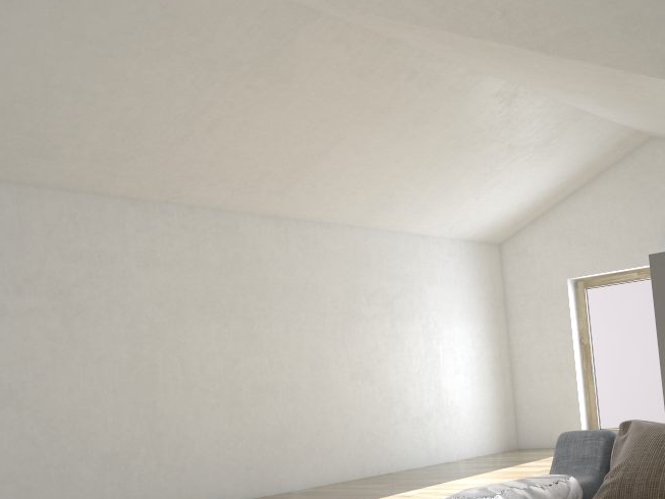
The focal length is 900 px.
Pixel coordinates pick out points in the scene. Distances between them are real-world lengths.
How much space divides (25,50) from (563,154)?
6188 millimetres

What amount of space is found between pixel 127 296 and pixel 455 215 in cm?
439

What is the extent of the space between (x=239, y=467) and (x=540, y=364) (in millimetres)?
4789

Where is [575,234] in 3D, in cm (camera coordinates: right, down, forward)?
(310, -19, 1136)

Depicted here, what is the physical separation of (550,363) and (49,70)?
7.40 metres

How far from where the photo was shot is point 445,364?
35.8ft

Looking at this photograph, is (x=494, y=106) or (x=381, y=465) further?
(x=381, y=465)

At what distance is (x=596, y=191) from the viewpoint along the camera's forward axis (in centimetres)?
1119

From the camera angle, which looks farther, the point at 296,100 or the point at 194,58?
the point at 296,100

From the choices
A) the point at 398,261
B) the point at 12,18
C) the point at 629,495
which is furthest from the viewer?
the point at 398,261

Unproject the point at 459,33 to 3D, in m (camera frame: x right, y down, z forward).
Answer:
(0.89, -1.50, 6.40)

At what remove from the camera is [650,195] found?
35.0 feet

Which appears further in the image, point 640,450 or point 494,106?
point 494,106

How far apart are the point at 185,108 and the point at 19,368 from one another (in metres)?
2.38

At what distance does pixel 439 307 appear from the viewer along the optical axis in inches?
433

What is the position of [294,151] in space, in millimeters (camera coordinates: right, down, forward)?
(-331, -881, 8369)

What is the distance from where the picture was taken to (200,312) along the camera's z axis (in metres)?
8.47

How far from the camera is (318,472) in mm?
9142

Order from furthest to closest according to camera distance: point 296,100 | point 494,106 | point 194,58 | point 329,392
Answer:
1. point 329,392
2. point 494,106
3. point 296,100
4. point 194,58

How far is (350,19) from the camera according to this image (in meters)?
6.86

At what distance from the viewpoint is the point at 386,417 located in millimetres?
10003

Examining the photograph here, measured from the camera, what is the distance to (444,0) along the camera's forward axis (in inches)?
242

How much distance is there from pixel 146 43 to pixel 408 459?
568 centimetres
